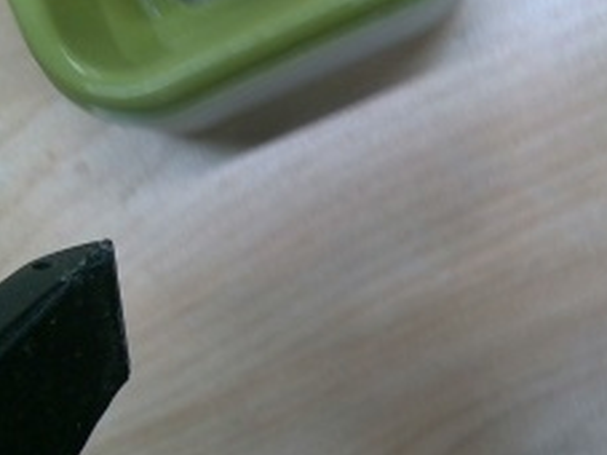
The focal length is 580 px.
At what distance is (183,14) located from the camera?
0.458ft

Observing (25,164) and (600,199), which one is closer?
(600,199)

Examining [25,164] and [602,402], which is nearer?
[602,402]

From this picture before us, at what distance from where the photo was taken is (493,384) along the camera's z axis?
13.6 cm

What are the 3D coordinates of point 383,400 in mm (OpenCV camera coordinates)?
(20, 43, 141)

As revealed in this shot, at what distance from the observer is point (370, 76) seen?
139mm

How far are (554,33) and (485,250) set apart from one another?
0.172 ft

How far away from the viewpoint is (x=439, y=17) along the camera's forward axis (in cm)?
13.5

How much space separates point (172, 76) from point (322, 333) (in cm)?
7.0

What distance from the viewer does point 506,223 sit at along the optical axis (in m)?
0.134

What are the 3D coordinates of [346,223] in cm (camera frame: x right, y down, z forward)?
(1.1, -0.1, 14.1)

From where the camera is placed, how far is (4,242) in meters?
0.156

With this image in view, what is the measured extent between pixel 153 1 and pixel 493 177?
0.293 feet

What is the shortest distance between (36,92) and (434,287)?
11.0 cm

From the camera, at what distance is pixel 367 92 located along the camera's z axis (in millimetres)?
139

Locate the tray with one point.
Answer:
[225, 22]

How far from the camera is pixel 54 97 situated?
0.152 meters
